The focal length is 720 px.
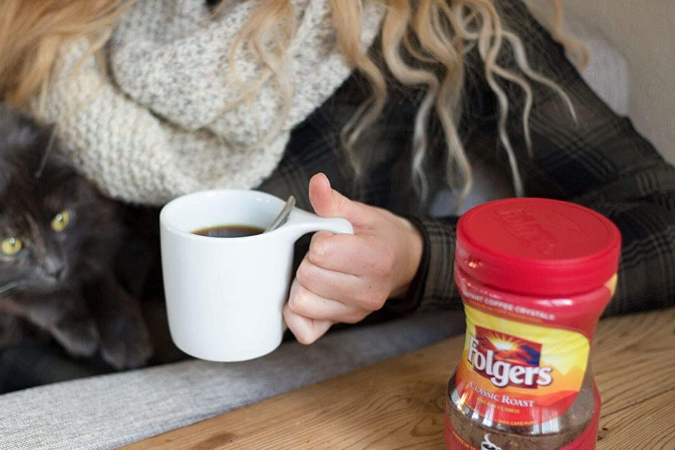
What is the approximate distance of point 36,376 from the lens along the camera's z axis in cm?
87

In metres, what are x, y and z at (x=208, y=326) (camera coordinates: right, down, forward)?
(-0.11, 0.09, 0.63)

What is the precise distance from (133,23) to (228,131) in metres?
0.21

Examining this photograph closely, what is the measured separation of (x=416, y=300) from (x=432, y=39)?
1.10 feet

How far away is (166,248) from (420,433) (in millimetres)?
272

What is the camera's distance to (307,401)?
66 cm

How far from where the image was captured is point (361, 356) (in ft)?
2.80

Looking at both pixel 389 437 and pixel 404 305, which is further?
pixel 404 305

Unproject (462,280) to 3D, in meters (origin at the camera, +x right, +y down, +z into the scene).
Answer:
(0.09, 0.04, 0.50)

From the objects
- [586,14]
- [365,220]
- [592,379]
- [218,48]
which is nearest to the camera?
[592,379]

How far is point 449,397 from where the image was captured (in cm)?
56

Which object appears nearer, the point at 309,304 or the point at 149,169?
the point at 309,304

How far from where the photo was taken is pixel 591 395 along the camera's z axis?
545mm

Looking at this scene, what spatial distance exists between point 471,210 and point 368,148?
49 centimetres

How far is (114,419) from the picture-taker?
69cm

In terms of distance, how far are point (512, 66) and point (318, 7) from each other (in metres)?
0.26

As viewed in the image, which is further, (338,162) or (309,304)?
(338,162)

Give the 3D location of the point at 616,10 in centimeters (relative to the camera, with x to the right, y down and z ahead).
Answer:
(39, -30, 102)

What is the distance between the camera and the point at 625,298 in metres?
0.79

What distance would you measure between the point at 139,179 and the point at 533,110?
1.67 ft

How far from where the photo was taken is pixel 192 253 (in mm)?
593

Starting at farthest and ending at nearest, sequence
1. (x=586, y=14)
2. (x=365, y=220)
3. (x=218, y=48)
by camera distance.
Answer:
(x=586, y=14), (x=218, y=48), (x=365, y=220)

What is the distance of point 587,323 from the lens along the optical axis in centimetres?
49
